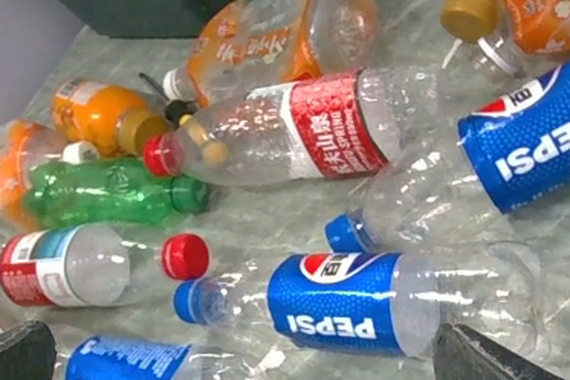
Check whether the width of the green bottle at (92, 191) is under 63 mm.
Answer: yes
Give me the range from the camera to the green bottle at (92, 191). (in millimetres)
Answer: 521 mm
